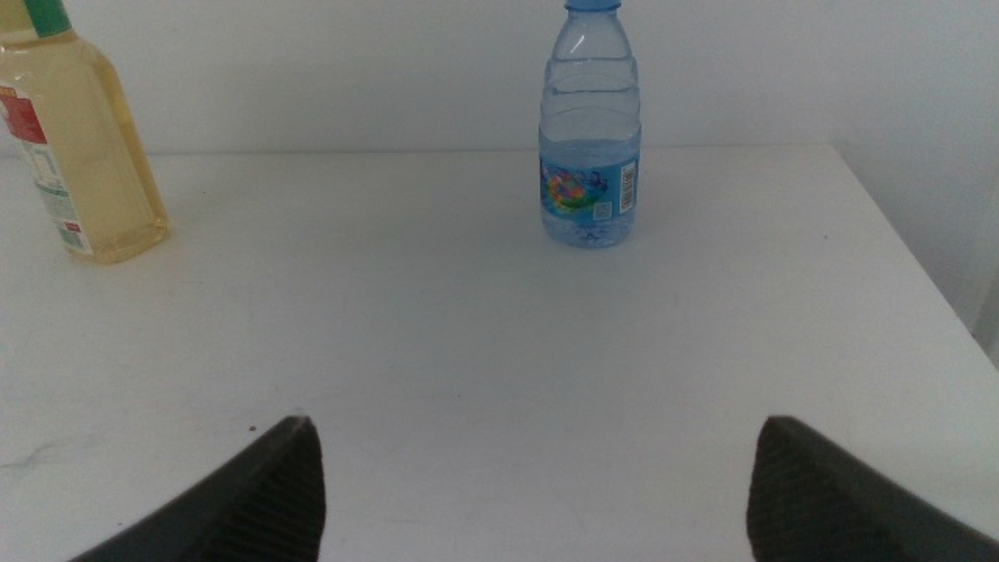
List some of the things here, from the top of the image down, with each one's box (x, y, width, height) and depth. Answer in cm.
1. clear blue water bottle: [539, 0, 103, 248]; 43.4 cm
2. yellow liquid bottle: [0, 0, 167, 264]; 42.9 cm

